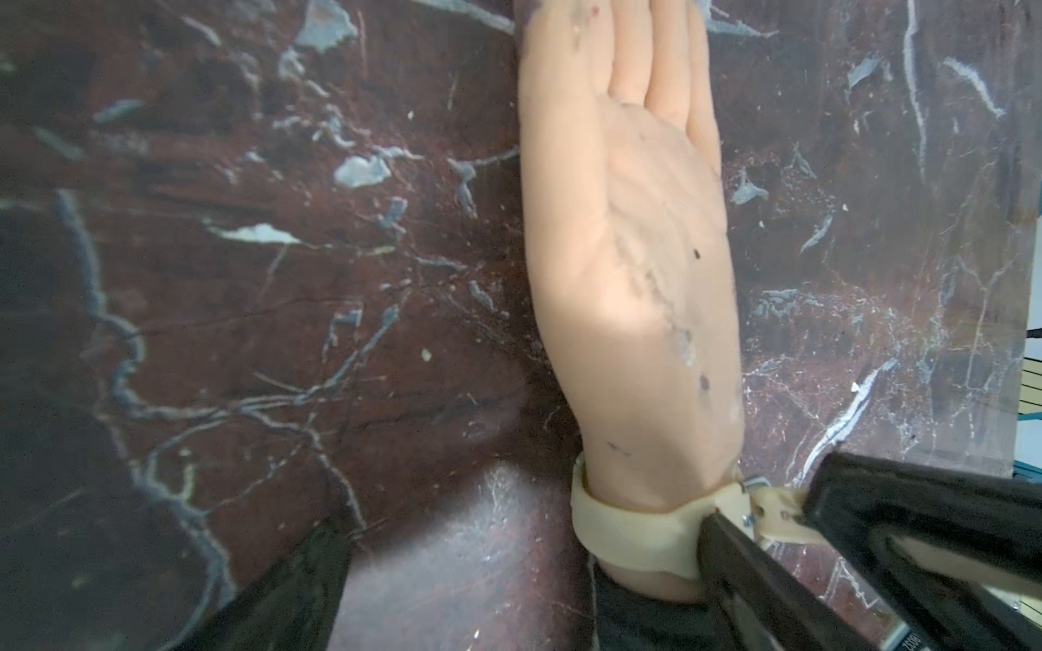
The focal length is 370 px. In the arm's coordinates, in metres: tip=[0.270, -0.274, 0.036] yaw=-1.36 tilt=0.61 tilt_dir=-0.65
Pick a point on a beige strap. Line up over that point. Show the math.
Beige strap: at (638, 541)
Going straight down, the gripper lands at: (484, 487)
Offset right in the picture ≈ 0.028 m
Offset up in the picture ≈ -0.003 m
Picture right, in the arm's axes = (cos(yaw), sin(yaw)) = (cos(-1.36), sin(-1.36)) = (0.209, -0.978)
Picture up, in the arm's axes = (-sin(yaw), cos(yaw)) = (0.978, 0.209)
Move = offset right × picture right + offset up × picture up = 0.028 × (0.209, -0.978) + (-0.003) × (0.978, 0.209) = (0.003, -0.028) m
Target = tip + move = (0.270, -0.274) + (0.003, -0.028) = (0.273, -0.302) m
Length of the move = √(0.003² + (-0.028)²) = 0.028 m
Lined up already (within 0.02 m)? 0.028 ≥ 0.02, so no
